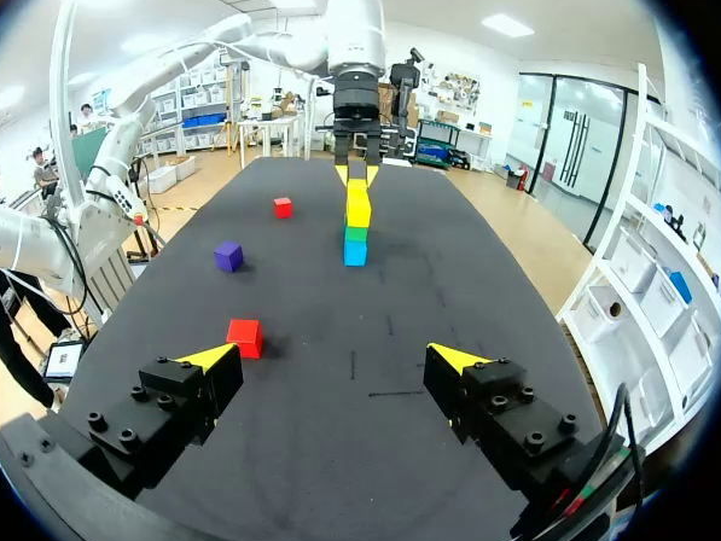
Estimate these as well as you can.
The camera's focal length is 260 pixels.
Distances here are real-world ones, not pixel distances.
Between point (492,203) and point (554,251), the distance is 1.06m.
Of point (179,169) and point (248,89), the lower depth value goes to point (179,169).
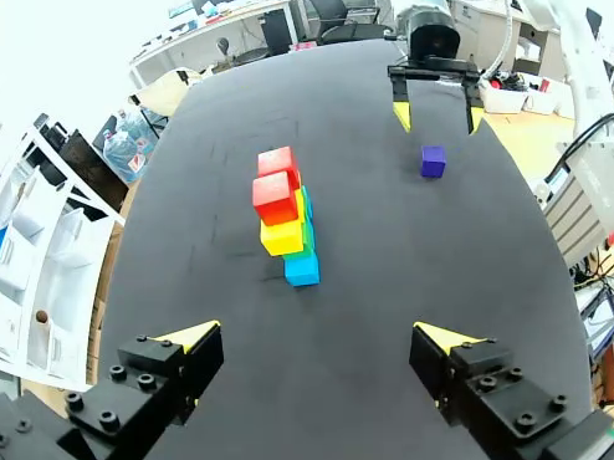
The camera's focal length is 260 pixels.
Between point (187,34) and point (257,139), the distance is 2.40m.
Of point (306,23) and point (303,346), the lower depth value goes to point (303,346).
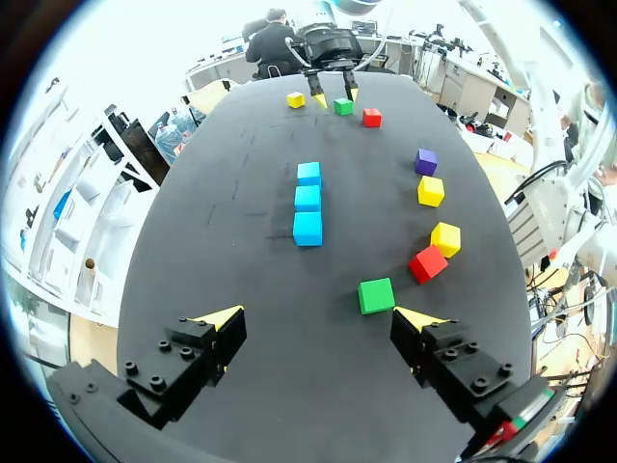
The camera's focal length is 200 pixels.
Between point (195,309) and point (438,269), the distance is 0.30m.
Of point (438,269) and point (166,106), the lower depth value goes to point (438,269).
